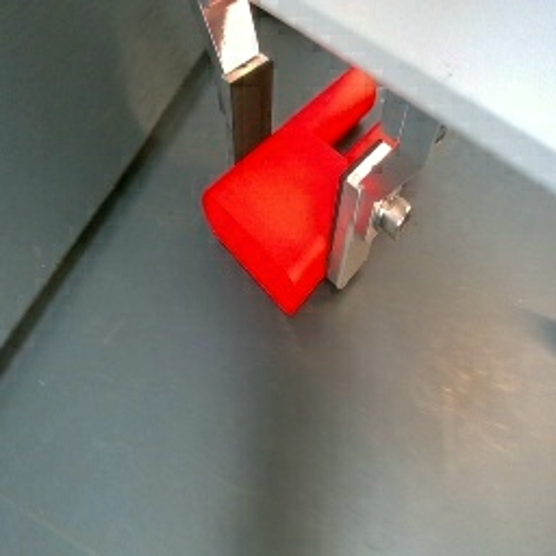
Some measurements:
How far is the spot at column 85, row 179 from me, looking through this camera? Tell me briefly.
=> 14.6 centimeters.
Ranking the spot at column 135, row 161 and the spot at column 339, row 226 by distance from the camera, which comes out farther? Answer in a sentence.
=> The spot at column 135, row 161 is more distant.
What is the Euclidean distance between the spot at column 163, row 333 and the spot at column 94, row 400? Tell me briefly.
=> Estimated: 3.0 centimeters.
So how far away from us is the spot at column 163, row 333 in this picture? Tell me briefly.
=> Looks like 13.3 centimeters.
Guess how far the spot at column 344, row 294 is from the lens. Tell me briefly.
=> About 14.3 centimeters from the camera.
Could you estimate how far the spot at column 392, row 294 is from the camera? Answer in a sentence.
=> The camera is 14.3 centimeters from the spot at column 392, row 294.
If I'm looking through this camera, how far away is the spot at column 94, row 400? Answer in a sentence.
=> That's 12.1 centimeters.
